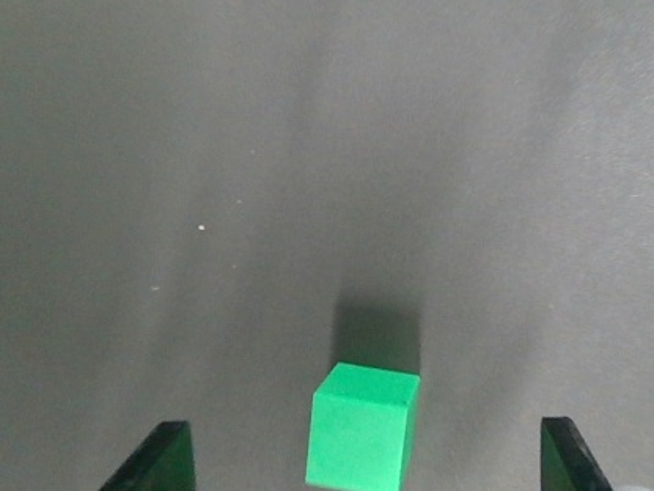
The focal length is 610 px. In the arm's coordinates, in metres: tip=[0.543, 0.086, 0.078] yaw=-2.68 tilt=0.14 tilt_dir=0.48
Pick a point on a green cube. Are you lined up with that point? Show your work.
Green cube: at (362, 405)
Spot straight below the gripper: (404, 380)
Offset right in the picture ≈ -0.013 m
Offset up in the picture ≈ -0.004 m
Picture right, in the arm's axes = (cos(yaw), sin(yaw)) = (cos(-2.68), sin(-2.68)) = (-0.895, -0.445)
Picture up, in the arm's axes = (-sin(yaw), cos(yaw)) = (0.445, -0.895)
Move = offset right * picture right + offset up * picture up = -0.013 * (-0.895, -0.445) + (-0.004) * (0.445, -0.895) = (0.010, 0.009) m
New position = tip + move = (0.543, 0.086) + (0.010, 0.009) = (0.553, 0.095) m
Distance to move = sqrt(0.010^2 + 0.009^2) = 0.013 m
Lined up (within 0.02 m)? 0.013 < 0.02, so yes
